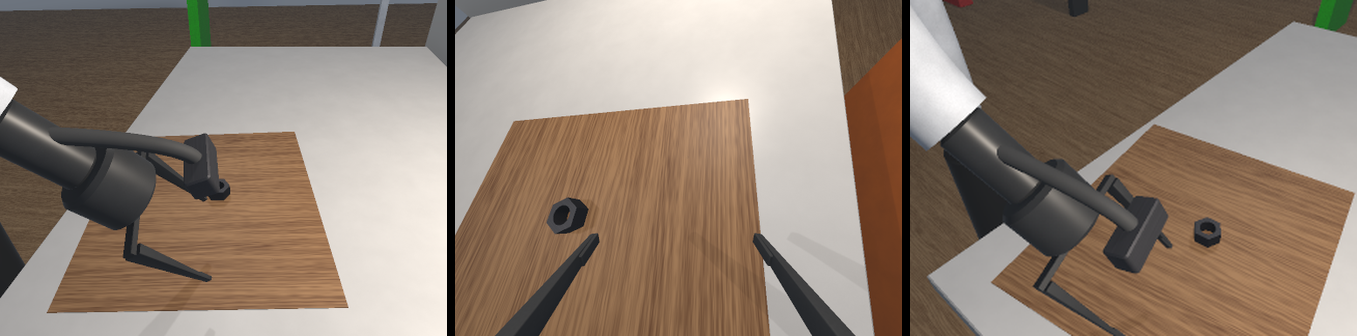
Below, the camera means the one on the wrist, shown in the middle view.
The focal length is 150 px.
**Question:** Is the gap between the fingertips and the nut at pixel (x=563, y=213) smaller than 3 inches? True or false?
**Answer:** false

